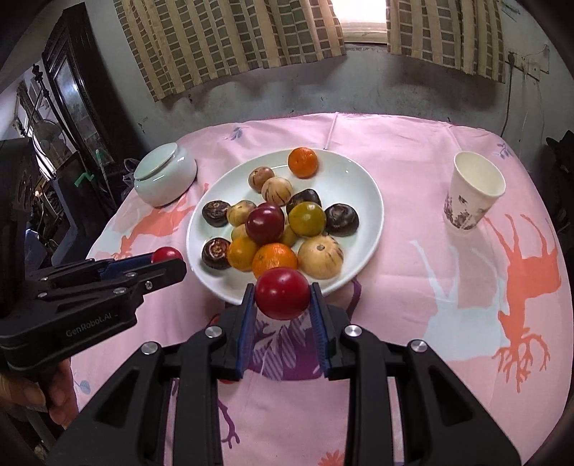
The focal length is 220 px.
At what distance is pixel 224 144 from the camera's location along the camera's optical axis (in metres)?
0.433

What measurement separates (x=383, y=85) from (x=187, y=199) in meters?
0.814

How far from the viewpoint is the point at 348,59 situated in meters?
0.608

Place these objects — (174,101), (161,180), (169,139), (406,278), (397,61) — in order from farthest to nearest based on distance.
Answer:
1. (169,139)
2. (174,101)
3. (397,61)
4. (161,180)
5. (406,278)

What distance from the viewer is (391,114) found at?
0.742 meters

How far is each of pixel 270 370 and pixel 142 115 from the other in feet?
4.812

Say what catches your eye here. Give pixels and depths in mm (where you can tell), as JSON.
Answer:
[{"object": "paper cup", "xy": [473, 189]}, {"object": "plate", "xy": [344, 179], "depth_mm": 297}]

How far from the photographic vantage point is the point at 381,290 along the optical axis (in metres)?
0.209

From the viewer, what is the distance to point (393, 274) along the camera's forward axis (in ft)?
0.707

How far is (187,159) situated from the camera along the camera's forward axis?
1.253 feet

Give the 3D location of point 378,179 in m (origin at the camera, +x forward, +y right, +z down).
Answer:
(0.294, 0.137, -0.081)

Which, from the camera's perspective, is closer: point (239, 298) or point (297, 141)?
point (239, 298)

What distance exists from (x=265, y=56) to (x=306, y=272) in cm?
69.7

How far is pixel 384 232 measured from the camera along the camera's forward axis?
0.811 feet

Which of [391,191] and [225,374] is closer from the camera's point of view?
[225,374]

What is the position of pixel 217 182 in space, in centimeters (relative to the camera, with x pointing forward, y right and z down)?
(33.3, -10.6, -8.2)

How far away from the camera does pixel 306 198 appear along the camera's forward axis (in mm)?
270

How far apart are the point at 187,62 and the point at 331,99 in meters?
0.641
